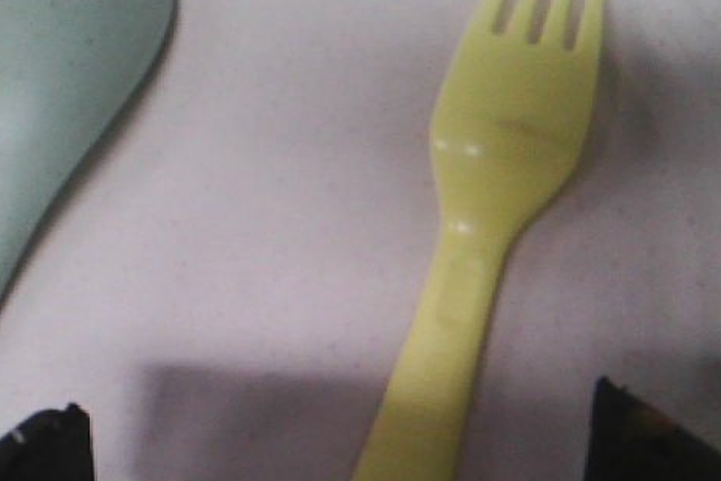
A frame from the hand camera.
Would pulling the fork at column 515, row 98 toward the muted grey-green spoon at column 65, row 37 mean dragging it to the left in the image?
yes
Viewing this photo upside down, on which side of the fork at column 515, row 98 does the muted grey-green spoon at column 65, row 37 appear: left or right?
right
